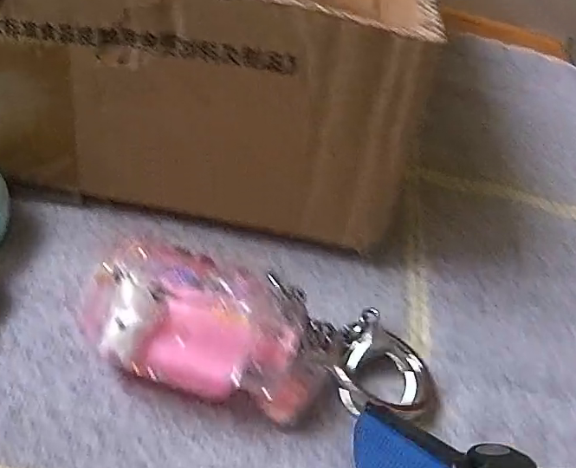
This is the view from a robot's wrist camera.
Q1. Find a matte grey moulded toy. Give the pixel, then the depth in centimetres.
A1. There isn't a matte grey moulded toy in this view.

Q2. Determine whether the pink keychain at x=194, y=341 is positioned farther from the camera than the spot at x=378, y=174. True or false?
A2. false

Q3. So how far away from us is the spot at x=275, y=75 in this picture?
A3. 16.6 cm or so.

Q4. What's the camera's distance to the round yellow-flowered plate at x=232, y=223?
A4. There isn't a round yellow-flowered plate in this view.

